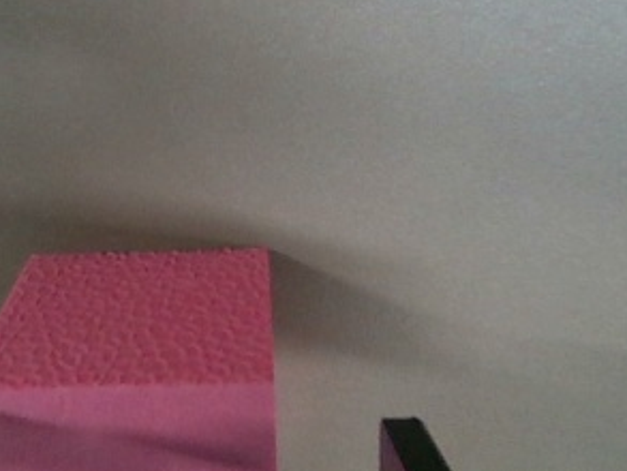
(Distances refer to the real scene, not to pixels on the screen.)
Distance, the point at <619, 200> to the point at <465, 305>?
43 mm.
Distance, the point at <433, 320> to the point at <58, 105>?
105 mm.
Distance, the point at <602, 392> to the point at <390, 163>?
81 mm.
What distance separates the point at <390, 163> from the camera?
197 mm.
